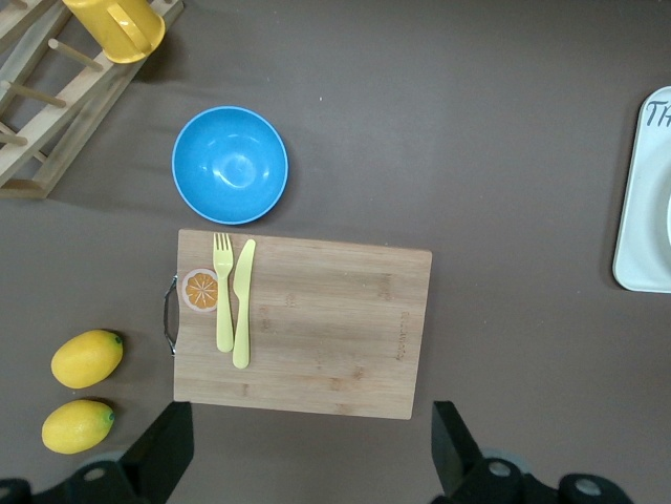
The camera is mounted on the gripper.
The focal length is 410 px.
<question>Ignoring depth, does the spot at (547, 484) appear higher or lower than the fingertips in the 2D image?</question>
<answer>lower</answer>
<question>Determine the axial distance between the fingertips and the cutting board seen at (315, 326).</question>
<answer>14.7 inches</answer>
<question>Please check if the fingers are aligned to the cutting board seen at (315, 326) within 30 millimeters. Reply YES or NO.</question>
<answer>NO</answer>
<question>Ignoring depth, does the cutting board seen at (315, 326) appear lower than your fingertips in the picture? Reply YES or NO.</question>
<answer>NO</answer>
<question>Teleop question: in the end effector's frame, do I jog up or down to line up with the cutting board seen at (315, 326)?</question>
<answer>down</answer>
